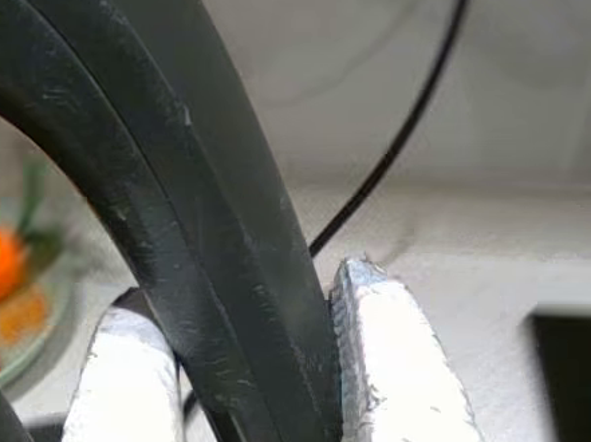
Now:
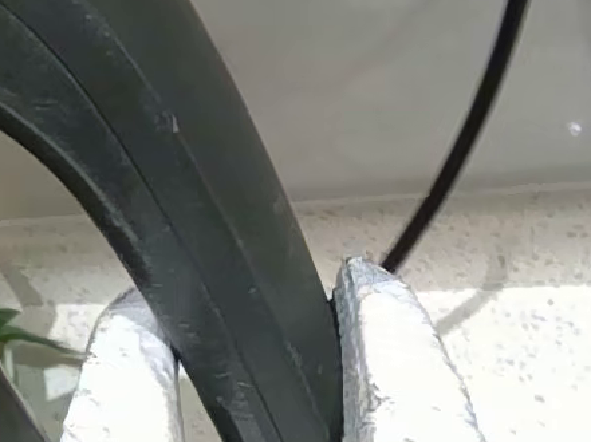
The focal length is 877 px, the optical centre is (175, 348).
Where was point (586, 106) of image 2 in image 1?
[465, 130]
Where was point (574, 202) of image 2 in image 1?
[456, 194]
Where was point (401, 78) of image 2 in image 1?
[354, 94]
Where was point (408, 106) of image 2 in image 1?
[356, 113]
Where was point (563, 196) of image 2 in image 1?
[449, 188]
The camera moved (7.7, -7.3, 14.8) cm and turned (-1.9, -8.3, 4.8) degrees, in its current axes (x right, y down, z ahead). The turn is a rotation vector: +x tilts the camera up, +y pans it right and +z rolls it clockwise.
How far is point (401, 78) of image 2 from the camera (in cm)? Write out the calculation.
In image 1: (354, 94)
Lens distortion: small
Corrected for the turn = (354, 94) rotated by (1.9, 8.3, -4.8) degrees = (469, 31)
Disparity in x = 469 − 401 = 68 px
Pixels from centre = 469 − 175 = 294 px
Depth = (focal length × move right − pixels from centre × move ahead) / disparity = (877 × 7.7 − 294 × 14.8) / 68 = (6752.9 − 4351.2) / 68 = 2401.7 / 68 = 35.3 cm
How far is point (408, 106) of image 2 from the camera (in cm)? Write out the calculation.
In image 1: (356, 113)
Lens distortion: small
Corrected for the turn = (356, 113) rotated by (1.9, 8.3, -4.8) degrees = (473, 51)
Disparity in x = 473 − 408 = 65 px
Pixels from centre = 473 − 175 = 298 px
Depth = (focal length × move right − pixels from centre × move ahead) / disparity = (877 × 7.7 − 298 × 14.8) / 65 = (6752.9 − 4410.4) / 65 = 2342.5 / 65 = 36.0 cm
